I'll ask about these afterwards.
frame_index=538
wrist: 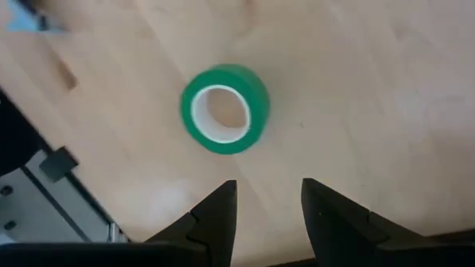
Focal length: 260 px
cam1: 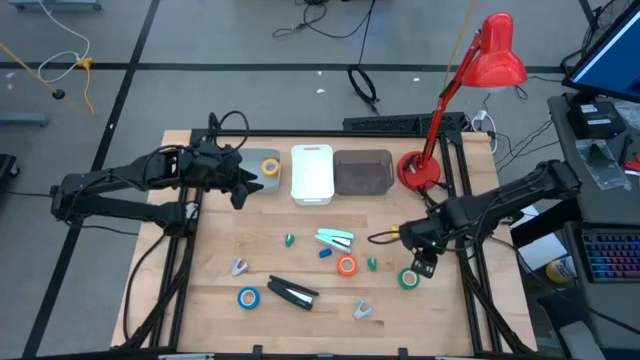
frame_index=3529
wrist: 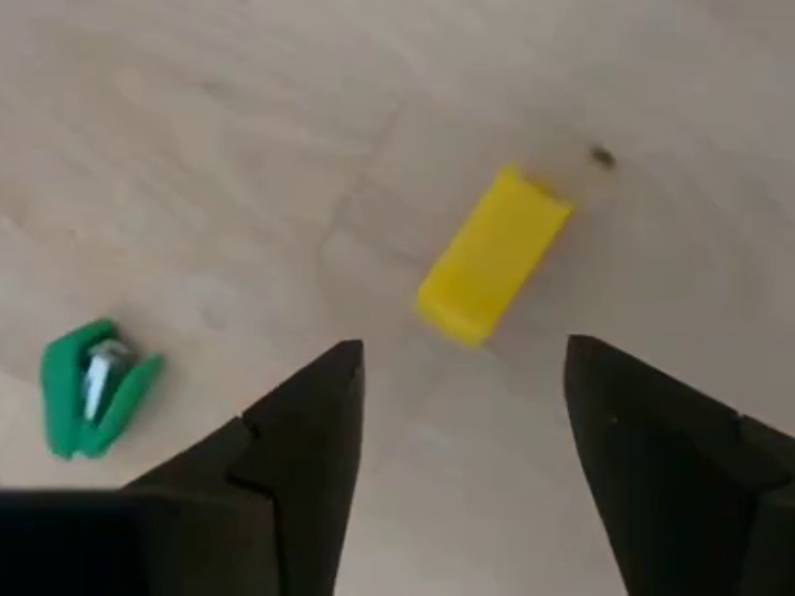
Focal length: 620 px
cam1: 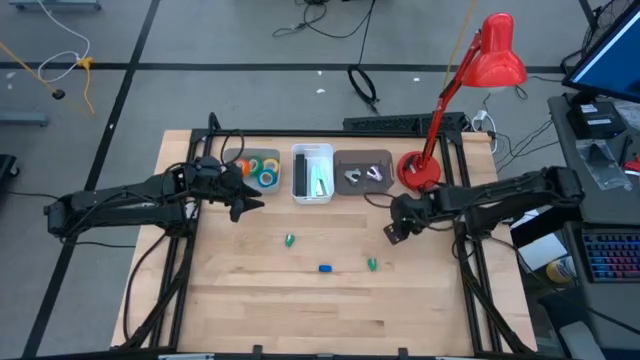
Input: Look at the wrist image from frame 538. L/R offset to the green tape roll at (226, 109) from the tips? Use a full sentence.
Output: The lateral shift required before the jaws line up with the green tape roll at (226, 109) is 25 mm to the left.
